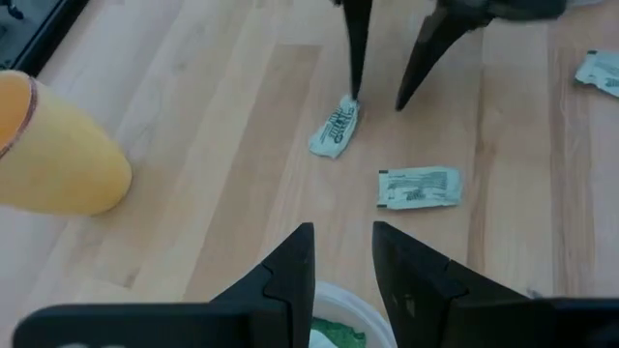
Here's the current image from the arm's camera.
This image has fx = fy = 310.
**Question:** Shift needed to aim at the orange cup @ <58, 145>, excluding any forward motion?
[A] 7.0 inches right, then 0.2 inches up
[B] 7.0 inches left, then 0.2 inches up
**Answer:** B

